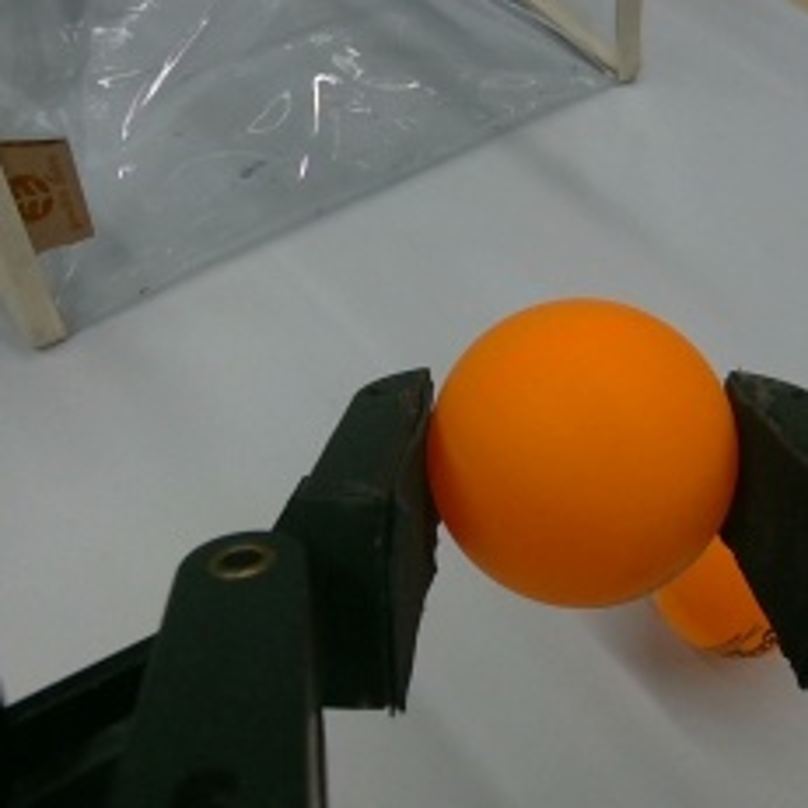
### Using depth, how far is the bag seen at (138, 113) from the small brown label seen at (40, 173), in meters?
0.098 meters

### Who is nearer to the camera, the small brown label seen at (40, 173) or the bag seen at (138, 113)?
the small brown label

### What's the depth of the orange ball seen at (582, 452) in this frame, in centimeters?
6.9 centimeters

